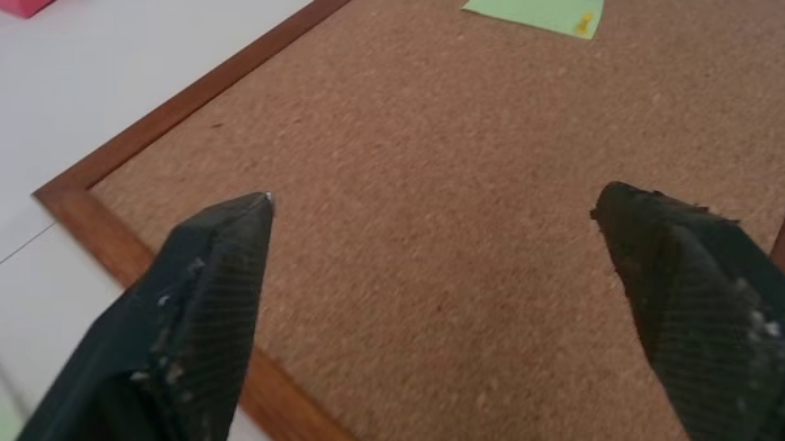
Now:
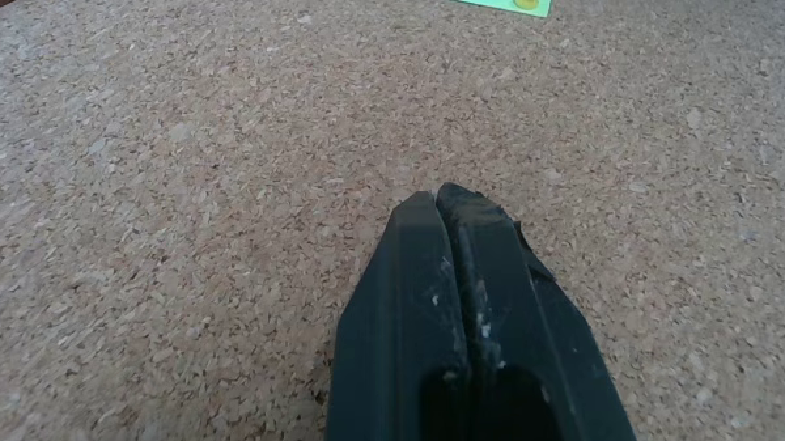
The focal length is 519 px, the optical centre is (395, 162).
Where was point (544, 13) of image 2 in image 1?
[590, 37]
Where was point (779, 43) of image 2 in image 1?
[726, 59]
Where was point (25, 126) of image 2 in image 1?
[342, 85]
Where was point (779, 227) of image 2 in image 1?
[679, 148]
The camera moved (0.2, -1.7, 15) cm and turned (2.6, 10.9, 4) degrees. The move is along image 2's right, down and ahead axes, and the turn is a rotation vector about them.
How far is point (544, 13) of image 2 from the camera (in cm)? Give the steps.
In image 1: (590, 37)
Lens distortion: small
With the camera's turn undone = (590, 37) rotated by (-2.6, -10.9, -4) degrees = (475, 58)
Disparity in x = 475 - 544 = -69 px
Pixels from centre = 475 - 395 = 80 px
Depth = (focal length · move right - pixels from centre · move ahead) / disparity = (519 · 0.2 - 80 · 15) / (-69) = (103.8 - 1200) / (-69) = -1096.2 / (-69) = 15.9 cm
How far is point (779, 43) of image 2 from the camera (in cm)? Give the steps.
In image 1: (726, 59)
Lens distortion: small
With the camera's turn undone = (726, 59) rotated by (-2.6, -10.9, -4) degrees = (593, 74)
Disparity in x = 593 - 779 = -186 px
Pixels from centre = 593 - 395 = 198 px
Depth = (focal length · move right - pixels from centre · move ahead) / disparity = (519 · 0.2 - 198 · 15) / (-186) = (103.8 - 2970) / (-186) = -2866.2 / (-186) = 15.4 cm
